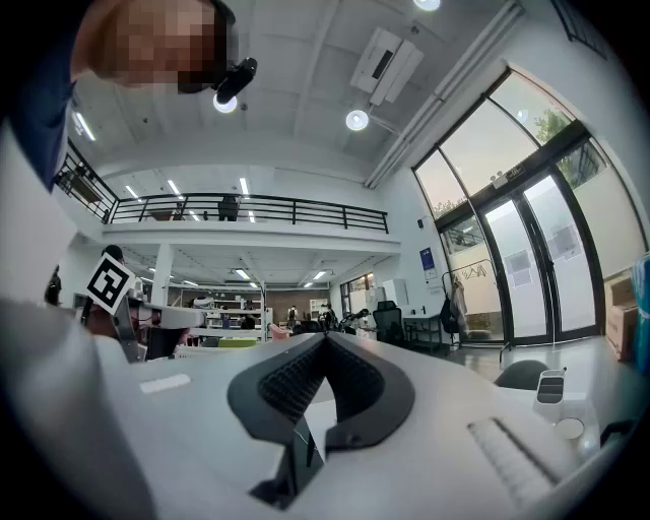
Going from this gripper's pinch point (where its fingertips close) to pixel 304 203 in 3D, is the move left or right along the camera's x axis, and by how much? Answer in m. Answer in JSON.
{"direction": "left", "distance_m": 0.533}

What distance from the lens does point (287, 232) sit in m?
2.813

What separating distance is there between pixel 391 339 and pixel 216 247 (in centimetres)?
355.1

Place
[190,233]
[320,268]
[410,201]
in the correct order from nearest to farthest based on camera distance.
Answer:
[190,233], [410,201], [320,268]

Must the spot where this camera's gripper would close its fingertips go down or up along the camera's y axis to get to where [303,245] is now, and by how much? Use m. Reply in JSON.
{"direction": "up", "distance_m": 0.293}

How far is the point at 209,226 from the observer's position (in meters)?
2.392

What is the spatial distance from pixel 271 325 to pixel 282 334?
0.537m

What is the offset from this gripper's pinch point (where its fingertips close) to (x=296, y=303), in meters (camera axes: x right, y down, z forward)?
(-1.273, 1.814, 5.981)

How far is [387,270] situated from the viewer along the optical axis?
402.2cm

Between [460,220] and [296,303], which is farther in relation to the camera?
[296,303]

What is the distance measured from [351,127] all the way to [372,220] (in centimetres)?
229.3

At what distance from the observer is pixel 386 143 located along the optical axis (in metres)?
3.597

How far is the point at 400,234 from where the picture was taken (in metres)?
3.580

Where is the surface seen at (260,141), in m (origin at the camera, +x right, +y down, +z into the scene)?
(-1.867, -3.253, 3.488)

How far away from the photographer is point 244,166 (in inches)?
130.29

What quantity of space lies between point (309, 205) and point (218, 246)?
84.28 inches

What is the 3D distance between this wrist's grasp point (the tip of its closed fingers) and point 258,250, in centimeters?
307.6

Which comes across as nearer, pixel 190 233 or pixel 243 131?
pixel 190 233

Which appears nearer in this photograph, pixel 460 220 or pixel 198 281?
pixel 460 220

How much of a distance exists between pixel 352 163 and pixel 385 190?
4.362 ft

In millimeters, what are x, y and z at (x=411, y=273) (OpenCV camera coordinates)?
(1921, 362, 3218)

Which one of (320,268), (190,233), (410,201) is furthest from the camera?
(320,268)

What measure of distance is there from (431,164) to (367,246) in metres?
2.493

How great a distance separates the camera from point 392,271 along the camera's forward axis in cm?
384.7

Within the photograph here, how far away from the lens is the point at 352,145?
3853 millimetres

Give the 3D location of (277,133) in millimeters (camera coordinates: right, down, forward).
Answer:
(-1413, -3555, 3564)

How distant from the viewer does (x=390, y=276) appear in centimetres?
390.9
